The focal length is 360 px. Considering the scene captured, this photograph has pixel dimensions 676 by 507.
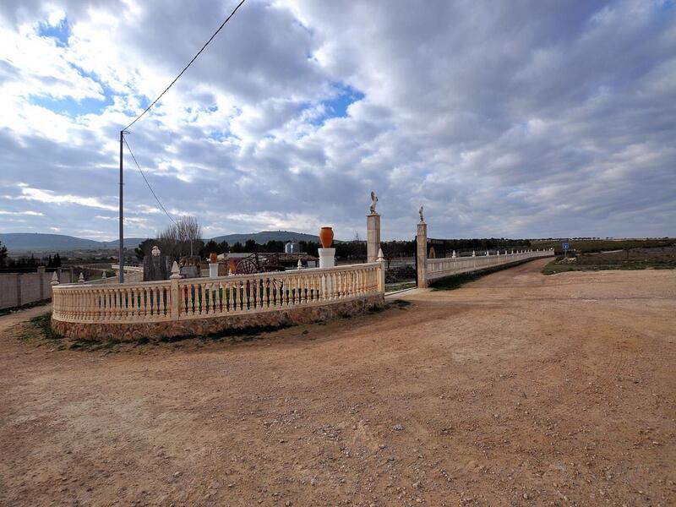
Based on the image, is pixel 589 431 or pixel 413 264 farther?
pixel 413 264

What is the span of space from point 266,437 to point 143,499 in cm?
106

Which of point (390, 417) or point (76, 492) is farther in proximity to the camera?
point (390, 417)

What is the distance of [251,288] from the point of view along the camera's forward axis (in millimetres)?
8094

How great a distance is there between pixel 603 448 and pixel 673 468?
0.41 m

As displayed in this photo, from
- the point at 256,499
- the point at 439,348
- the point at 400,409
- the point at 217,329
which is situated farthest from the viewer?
the point at 217,329

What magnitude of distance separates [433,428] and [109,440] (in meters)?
3.03

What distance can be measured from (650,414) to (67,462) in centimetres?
522

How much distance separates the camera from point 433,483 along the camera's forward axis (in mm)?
2555

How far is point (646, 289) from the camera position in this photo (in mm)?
11844

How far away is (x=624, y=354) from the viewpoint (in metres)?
5.12

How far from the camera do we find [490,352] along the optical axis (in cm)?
552

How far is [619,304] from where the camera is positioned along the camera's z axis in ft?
30.4

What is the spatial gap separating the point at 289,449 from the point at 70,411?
114 inches

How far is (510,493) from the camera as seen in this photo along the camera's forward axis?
2414mm

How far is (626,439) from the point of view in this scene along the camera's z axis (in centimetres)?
297

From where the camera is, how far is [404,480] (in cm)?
261

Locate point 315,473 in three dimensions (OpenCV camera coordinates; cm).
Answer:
(-17, 165, 274)

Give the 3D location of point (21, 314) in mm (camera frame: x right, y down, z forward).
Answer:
(-13561, 2625, 15609)

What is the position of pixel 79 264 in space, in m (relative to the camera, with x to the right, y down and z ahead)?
(-37.48, 1.53, 52.72)

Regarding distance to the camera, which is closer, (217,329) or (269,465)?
(269,465)

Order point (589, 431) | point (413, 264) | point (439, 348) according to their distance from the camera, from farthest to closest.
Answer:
point (413, 264)
point (439, 348)
point (589, 431)

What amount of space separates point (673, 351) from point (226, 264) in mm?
21634
